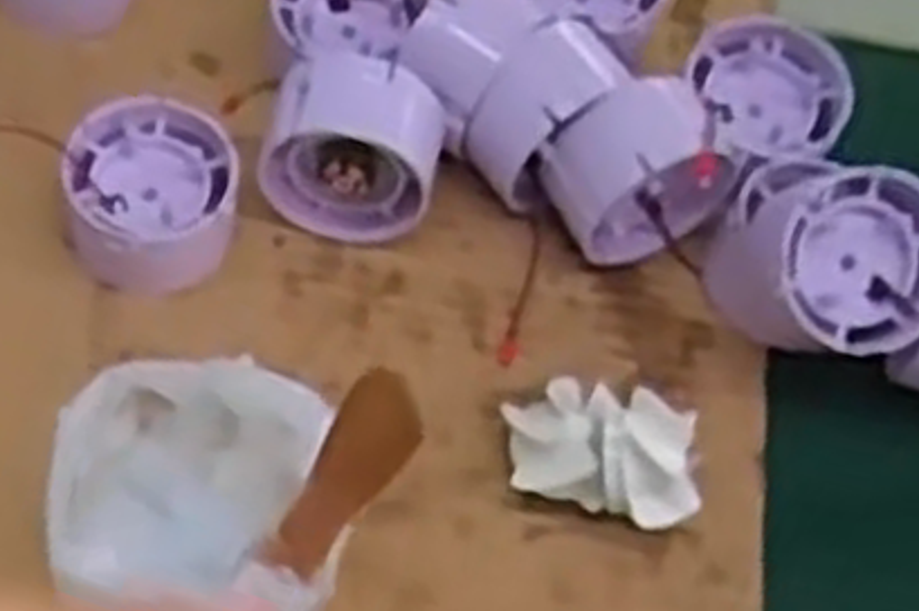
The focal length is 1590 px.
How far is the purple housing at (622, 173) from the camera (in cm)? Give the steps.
Edges: (549, 203), (704, 107)
Actual size ≈ 5.0 cm
Size in the image = √((704 - 549)² + (203 - 107)²) = 182 px
Distance from the camera = focal length × actual size / size in the image = 1590 × 5.0 / 182 = 43.7 cm
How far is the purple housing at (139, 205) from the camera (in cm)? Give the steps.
Edges: (150, 94), (150, 293)
Actual size ≈ 5.5 cm
Size in the image = 293 - 94 = 199 px
Distance from the camera = focal length × actual size / size in the image = 1590 × 5.5 / 199 = 43.9 cm
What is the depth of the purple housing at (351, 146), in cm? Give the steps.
Edges: (351, 50), (351, 243)
Actual size ≈ 5.3 cm
Size in the image = 243 - 50 = 193 px
Distance from the camera = focal length × actual size / size in the image = 1590 × 5.3 / 193 = 43.7 cm
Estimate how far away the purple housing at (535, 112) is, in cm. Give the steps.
Edges: (593, 33), (483, 178)
Actual size ≈ 5.0 cm
Size in the image = √((593 - 483)² + (178 - 33)²) = 182 px
Distance from the camera = focal length × actual size / size in the image = 1590 × 5.0 / 182 = 43.7 cm
